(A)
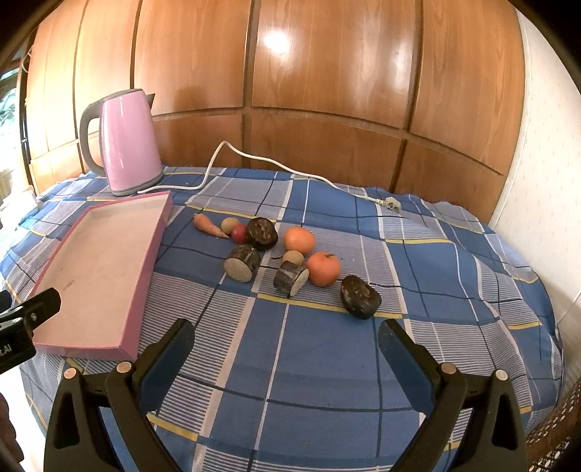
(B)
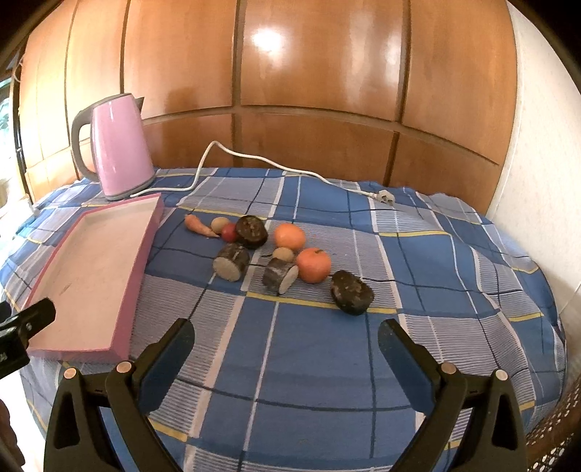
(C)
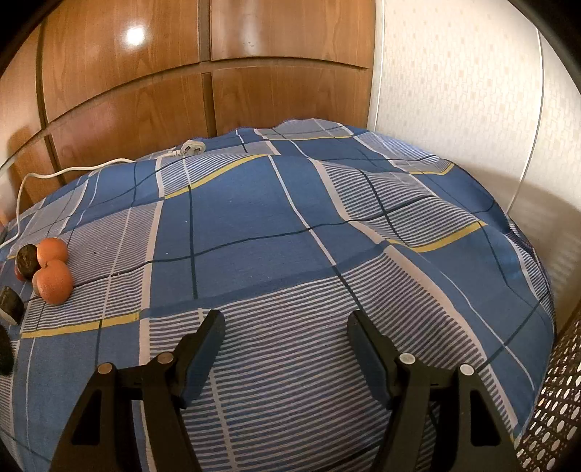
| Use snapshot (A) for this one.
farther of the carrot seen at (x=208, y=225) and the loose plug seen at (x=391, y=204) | the loose plug |
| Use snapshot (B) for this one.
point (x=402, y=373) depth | 7.5 centimeters |
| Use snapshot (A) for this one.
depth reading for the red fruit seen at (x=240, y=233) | 29.3 centimeters |
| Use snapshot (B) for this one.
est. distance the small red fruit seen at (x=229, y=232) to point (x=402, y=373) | 26.0 centimeters |
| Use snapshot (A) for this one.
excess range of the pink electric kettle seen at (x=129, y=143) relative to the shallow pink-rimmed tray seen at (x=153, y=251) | 11.3 centimeters |
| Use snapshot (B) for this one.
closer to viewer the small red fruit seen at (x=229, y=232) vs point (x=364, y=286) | point (x=364, y=286) |
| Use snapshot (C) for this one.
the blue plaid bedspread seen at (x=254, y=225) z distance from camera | 18.7 centimeters |
